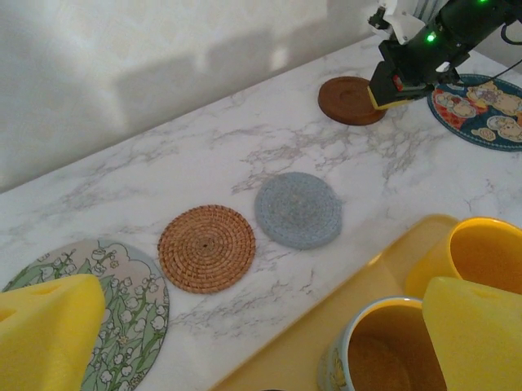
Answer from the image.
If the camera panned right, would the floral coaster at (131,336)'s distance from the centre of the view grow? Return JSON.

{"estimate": "yes"}

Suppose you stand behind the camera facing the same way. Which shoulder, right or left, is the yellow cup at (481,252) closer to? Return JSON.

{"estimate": "right"}

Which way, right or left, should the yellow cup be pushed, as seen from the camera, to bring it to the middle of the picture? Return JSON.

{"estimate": "left"}

